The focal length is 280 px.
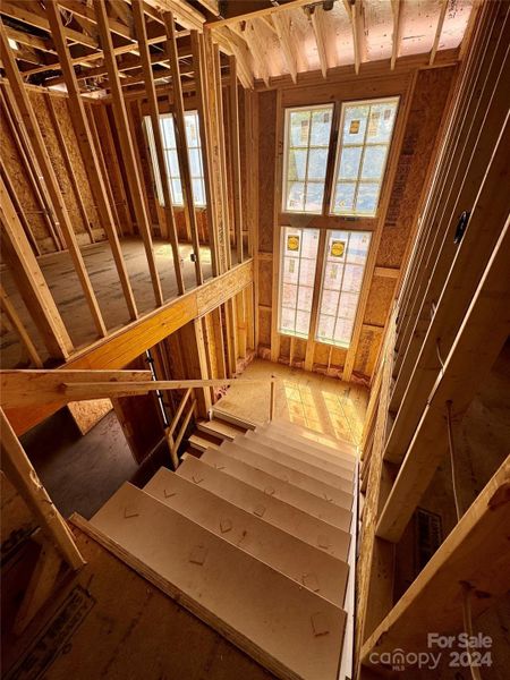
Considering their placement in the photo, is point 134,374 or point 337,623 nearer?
point 337,623

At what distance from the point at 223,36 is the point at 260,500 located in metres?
4.79

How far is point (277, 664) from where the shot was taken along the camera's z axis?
3.58ft

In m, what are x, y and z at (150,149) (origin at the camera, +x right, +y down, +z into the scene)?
(-1.95, -3.56, 5.20)

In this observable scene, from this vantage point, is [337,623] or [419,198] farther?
[419,198]

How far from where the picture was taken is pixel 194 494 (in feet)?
6.93

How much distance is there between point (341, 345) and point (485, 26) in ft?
13.1

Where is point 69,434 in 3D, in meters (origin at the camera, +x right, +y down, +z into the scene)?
(-3.35, 1.71, 5.04)

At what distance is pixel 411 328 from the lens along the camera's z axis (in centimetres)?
203

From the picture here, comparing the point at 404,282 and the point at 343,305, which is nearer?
the point at 404,282

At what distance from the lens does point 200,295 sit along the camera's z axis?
11.7 feet

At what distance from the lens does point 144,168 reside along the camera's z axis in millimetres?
5398

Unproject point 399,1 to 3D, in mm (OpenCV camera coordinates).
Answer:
(1392, -3259, 2684)

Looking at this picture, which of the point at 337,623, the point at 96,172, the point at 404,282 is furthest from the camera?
the point at 404,282

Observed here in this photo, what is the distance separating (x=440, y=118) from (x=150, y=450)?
631cm

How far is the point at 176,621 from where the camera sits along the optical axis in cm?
118

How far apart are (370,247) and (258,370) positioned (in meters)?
3.01

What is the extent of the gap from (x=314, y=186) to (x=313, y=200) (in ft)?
0.61

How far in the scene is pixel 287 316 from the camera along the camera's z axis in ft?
17.9

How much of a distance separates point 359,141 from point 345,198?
714 millimetres

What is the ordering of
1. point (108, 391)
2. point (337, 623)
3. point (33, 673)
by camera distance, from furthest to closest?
point (108, 391) > point (337, 623) > point (33, 673)

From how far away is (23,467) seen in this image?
1012 mm

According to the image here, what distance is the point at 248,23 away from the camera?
328 centimetres
